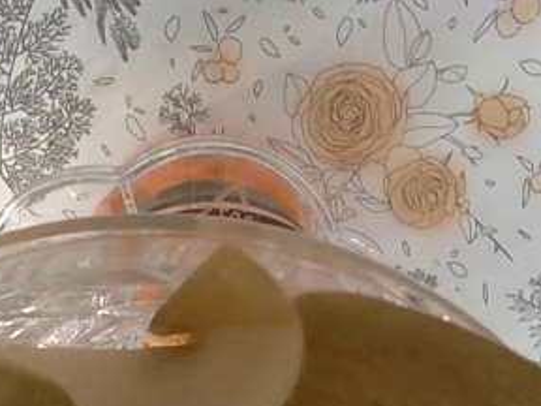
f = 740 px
Please report how much more distance separates the camera from point (x=166, y=98) than from point (x=126, y=390).
16.6 centimeters.

what's the real distance point (x=156, y=25) to point (x=307, y=130)
6.8 centimeters.

Depth reading at point (x=4, y=194)?
27.8 centimeters.

For this image, determine the depth of point (x=307, y=130).
28.7 centimeters.

What's the depth of point (x=367, y=243) in this frame?
29.5 centimeters.

Give me the range from the camera to point (x=100, y=91).
27.7 centimeters.

